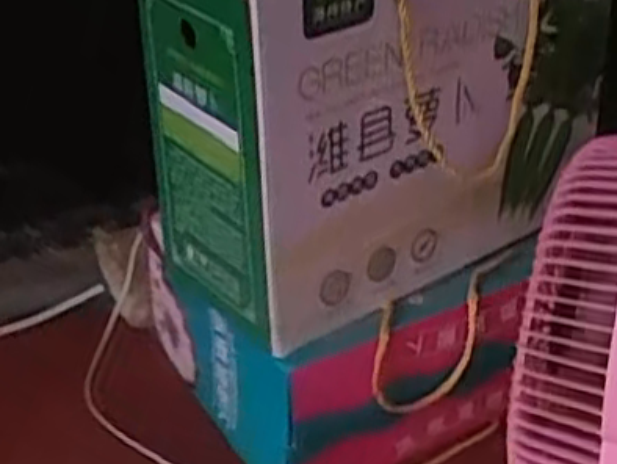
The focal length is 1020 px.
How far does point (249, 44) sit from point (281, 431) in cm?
29.0

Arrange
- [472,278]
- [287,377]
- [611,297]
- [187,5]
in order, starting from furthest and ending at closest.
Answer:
[472,278], [287,377], [187,5], [611,297]

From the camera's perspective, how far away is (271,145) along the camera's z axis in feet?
2.074

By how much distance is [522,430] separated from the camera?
0.618m

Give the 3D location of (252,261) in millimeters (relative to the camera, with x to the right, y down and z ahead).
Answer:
(-37, 19, 684)

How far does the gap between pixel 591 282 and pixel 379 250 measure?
18.6cm

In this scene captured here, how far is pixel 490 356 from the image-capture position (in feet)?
2.602

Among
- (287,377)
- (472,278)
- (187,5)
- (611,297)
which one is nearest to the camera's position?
(611,297)

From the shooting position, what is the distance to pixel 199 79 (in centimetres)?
65.5

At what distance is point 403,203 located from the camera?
2.379 ft

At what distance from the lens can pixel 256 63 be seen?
1.975ft

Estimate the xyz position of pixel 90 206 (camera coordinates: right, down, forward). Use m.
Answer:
(-0.223, -0.026, 1.063)

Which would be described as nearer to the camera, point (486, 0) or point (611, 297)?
point (611, 297)

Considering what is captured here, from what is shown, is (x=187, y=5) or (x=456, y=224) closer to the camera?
(x=187, y=5)

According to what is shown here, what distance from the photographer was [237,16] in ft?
1.932

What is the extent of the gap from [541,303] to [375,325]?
0.585ft

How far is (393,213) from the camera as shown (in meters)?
0.724

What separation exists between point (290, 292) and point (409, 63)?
171 millimetres

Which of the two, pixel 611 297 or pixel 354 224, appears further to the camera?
pixel 354 224

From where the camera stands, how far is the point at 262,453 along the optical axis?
0.779 m

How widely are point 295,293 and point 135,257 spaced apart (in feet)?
0.943

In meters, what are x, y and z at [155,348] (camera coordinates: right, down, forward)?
(-0.135, 0.103, 0.913)

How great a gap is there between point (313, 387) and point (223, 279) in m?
0.100
